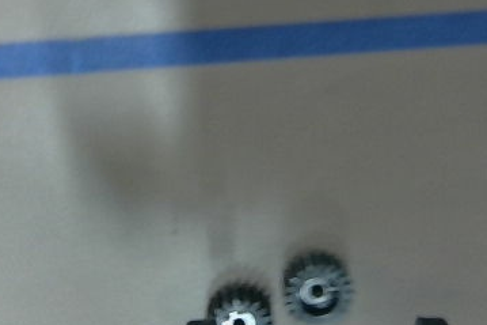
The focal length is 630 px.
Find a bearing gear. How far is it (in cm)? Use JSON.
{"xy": [319, 288], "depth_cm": 21.7}
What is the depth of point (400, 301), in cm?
21.9
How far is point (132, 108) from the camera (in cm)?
19.9
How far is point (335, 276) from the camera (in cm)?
21.4
